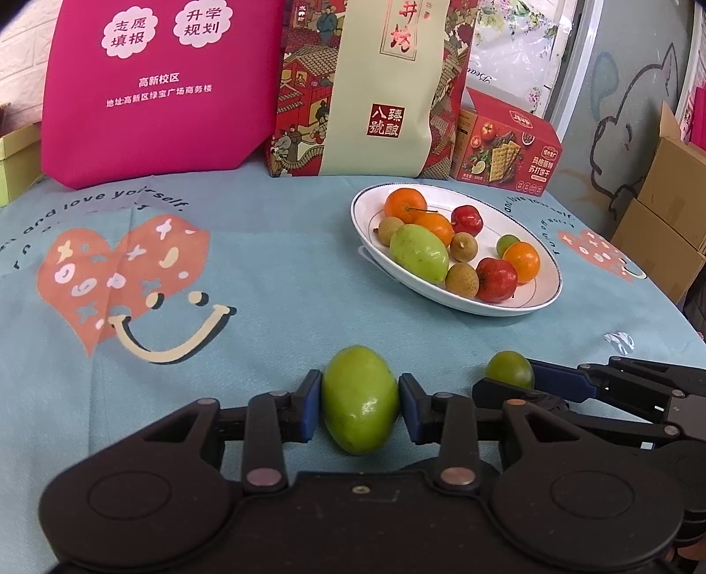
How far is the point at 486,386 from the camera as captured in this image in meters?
0.160

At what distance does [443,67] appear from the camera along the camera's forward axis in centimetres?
32.8

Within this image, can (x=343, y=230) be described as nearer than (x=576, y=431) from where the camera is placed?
No

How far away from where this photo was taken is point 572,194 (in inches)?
32.14

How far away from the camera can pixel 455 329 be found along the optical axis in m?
0.217

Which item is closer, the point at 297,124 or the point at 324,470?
the point at 324,470

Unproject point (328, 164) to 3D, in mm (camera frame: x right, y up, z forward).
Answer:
(-39, 165, 369)

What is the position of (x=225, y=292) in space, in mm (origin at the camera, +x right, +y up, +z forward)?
(-86, 6, 196)

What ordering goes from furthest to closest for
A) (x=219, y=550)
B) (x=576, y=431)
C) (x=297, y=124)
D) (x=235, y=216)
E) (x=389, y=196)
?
(x=297, y=124) → (x=389, y=196) → (x=235, y=216) → (x=576, y=431) → (x=219, y=550)

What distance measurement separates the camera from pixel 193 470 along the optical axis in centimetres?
5.6

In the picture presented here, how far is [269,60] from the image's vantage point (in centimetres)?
28.7

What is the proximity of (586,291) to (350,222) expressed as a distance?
276 mm

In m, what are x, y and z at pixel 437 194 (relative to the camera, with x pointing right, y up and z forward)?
(0.086, 0.122, 0.350)

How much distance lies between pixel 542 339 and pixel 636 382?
0.102 meters

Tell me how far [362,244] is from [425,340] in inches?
4.18

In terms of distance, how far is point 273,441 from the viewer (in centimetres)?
7.4

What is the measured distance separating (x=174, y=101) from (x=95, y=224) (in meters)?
0.171

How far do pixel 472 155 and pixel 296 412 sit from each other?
1.520ft

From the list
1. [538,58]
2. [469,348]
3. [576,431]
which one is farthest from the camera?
[538,58]

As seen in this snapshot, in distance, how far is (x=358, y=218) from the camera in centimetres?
25.8

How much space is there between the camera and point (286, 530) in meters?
0.045

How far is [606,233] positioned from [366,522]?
1.417 meters
